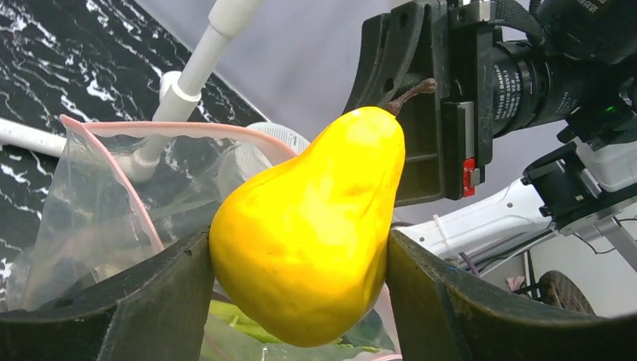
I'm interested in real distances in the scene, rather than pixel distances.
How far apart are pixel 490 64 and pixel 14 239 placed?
0.460 m

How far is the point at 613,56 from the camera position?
8.04 inches

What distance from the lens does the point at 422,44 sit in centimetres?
18.6

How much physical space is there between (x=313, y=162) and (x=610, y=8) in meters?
0.176

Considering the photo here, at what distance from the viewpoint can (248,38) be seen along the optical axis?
0.729 metres

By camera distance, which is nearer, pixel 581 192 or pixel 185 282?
pixel 185 282

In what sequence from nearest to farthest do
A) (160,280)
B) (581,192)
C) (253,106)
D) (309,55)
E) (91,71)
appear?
(160,280)
(581,192)
(91,71)
(309,55)
(253,106)

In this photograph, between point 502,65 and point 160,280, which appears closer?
point 160,280

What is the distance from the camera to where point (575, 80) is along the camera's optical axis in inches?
8.99

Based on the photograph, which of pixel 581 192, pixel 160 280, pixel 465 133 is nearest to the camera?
pixel 160 280

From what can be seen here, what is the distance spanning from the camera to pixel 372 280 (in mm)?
125

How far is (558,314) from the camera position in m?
0.068

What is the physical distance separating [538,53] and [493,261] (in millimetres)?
661

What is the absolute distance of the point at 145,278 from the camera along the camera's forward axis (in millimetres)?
89

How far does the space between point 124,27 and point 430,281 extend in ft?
2.412

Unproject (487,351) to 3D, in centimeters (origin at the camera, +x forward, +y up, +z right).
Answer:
(6.6, -3.1, 3.0)

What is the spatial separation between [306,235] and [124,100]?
21.81 inches

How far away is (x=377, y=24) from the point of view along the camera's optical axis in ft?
0.668

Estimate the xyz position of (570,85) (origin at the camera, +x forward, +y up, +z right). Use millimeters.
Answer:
(227, 57, 152)

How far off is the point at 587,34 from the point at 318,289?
19.9 centimetres

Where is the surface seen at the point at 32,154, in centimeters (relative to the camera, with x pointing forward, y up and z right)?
(42.8, 3.2, -34.5)

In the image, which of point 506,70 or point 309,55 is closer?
point 506,70

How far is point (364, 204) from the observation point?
124mm
